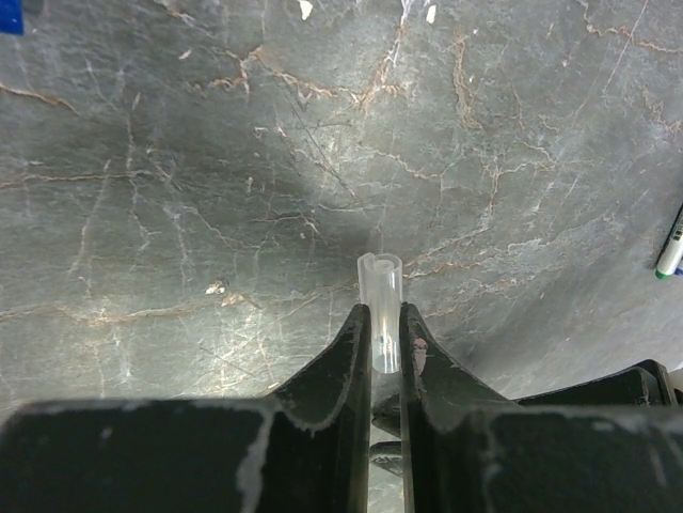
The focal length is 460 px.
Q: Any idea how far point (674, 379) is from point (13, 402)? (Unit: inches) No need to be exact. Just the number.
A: 9
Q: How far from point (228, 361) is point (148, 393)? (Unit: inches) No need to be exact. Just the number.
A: 1
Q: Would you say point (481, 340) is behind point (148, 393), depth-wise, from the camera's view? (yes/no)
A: Yes.
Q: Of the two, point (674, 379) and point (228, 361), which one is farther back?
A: point (674, 379)
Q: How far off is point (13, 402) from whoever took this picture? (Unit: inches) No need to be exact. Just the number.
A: 5
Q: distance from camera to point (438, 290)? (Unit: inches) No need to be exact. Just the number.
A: 7
